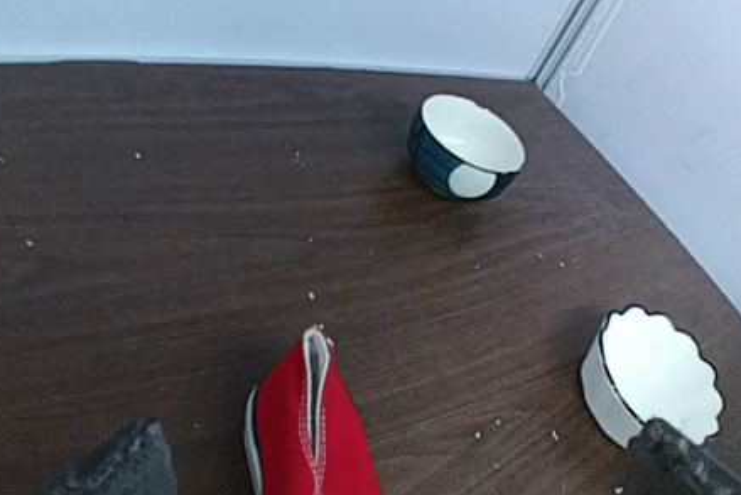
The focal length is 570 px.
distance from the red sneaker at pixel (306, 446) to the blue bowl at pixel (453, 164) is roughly 11.5 inches
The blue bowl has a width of 4.1 inches.
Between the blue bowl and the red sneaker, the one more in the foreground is the red sneaker.
